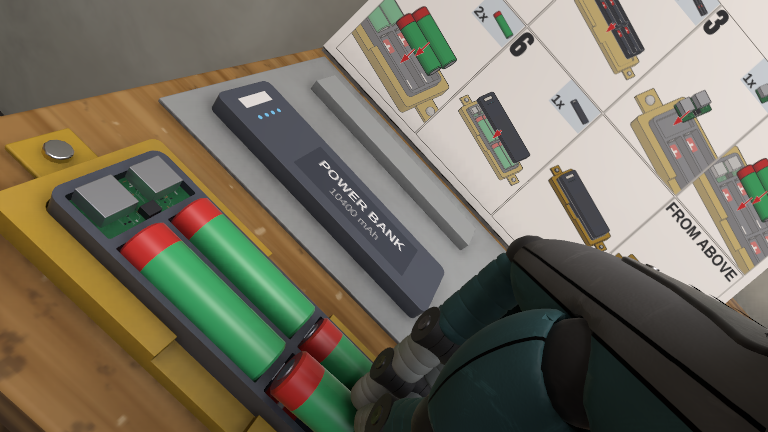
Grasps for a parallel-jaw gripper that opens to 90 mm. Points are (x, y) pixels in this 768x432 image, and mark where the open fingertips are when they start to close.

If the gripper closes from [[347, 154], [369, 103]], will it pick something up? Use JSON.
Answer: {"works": true}

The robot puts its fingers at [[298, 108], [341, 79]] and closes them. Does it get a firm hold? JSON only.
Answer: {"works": false, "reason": "off_balance"}

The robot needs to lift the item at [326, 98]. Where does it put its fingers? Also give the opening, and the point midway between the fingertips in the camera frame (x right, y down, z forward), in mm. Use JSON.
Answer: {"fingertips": [[371, 172], [408, 150]], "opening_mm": 67, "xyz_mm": [6, -43, 321]}

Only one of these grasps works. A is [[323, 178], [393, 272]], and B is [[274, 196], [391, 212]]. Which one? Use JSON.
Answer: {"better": "B", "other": "too_narrow"}

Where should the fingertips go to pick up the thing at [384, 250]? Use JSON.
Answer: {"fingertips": [[281, 215], [367, 180]]}

